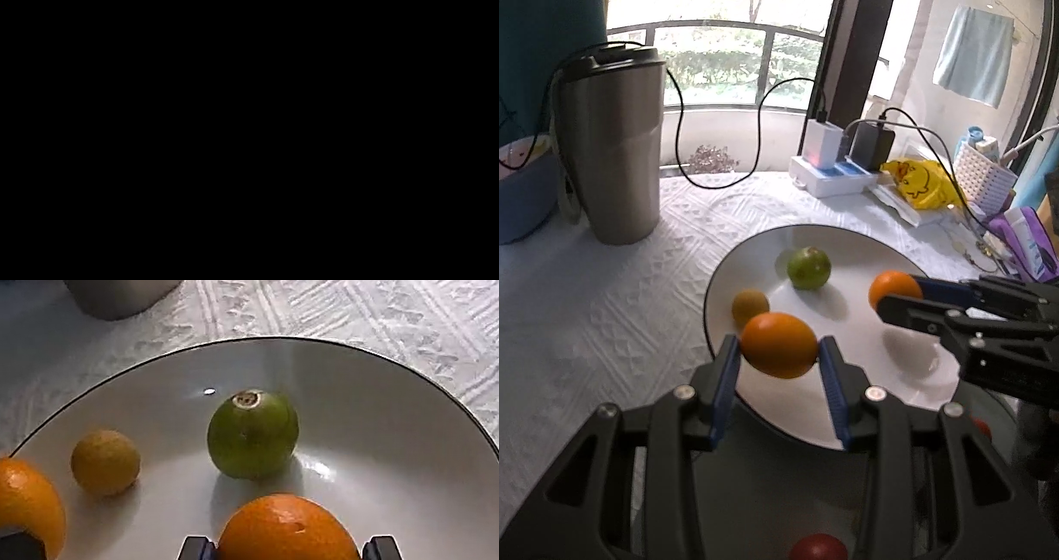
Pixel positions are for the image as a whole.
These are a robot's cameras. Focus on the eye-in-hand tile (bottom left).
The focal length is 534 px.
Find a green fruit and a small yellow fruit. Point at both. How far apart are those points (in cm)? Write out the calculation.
Green fruit: at (253, 434), depth ≈ 17.0 cm
Small yellow fruit: at (105, 462), depth ≈ 18.2 cm
Gap in the image plane ≈ 5.5 cm
Depth gap = 18.2 - 17.0 = 1.2 cm
Straight-line distance = √(gap in the image plane² + depth gap²) = √(5.5² + 1.2²) = 5.6 cm
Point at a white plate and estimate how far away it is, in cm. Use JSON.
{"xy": [477, 468], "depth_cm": 14.6}
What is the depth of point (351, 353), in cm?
18.9
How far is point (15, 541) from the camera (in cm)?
12.6
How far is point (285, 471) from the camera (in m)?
0.184
